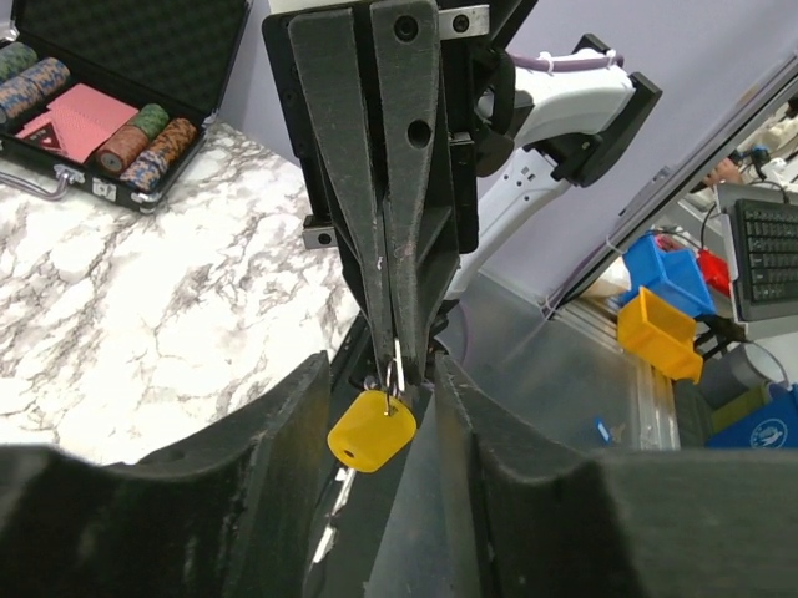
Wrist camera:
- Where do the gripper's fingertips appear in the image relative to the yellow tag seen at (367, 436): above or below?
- Above.
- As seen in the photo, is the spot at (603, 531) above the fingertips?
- No.
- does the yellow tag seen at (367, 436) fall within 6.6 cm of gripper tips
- Yes.
